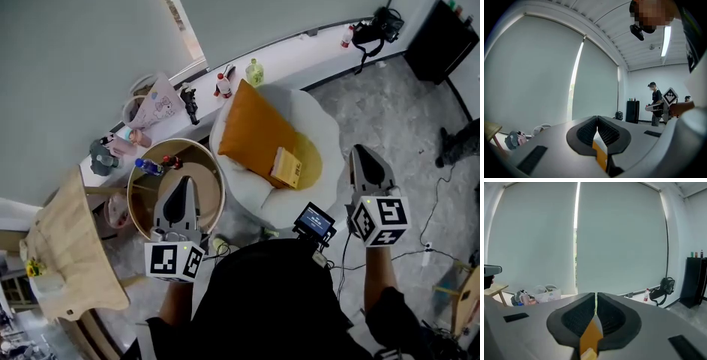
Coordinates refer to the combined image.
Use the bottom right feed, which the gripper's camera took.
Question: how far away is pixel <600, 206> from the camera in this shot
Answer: Approximately 76.1 cm.

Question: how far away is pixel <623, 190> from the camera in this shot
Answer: Approximately 72.0 cm.

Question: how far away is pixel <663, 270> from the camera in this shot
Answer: Approximately 116.4 cm.

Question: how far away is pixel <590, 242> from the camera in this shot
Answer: Approximately 86.7 cm.

